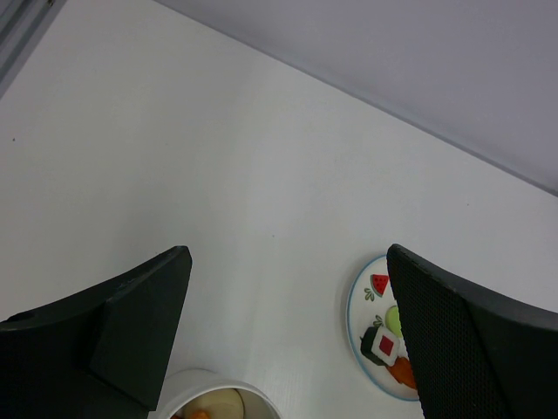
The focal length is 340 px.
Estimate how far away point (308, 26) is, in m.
0.543
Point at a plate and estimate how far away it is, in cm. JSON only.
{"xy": [370, 300], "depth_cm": 49.4}
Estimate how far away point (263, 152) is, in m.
0.512
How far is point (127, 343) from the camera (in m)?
0.098
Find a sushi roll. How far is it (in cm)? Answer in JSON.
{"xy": [380, 344], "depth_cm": 45.0}
